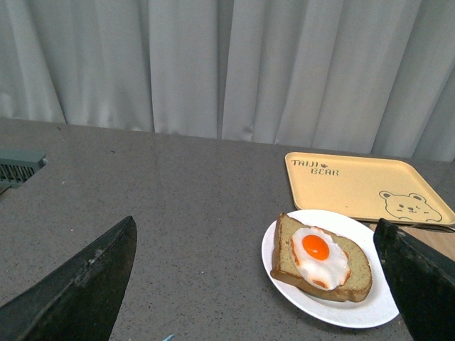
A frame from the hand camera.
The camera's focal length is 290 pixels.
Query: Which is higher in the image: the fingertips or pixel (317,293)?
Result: The fingertips.
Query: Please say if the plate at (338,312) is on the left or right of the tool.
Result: Right.
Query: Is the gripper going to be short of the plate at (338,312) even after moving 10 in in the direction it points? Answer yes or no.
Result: No.
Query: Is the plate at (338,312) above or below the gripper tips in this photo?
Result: Below.
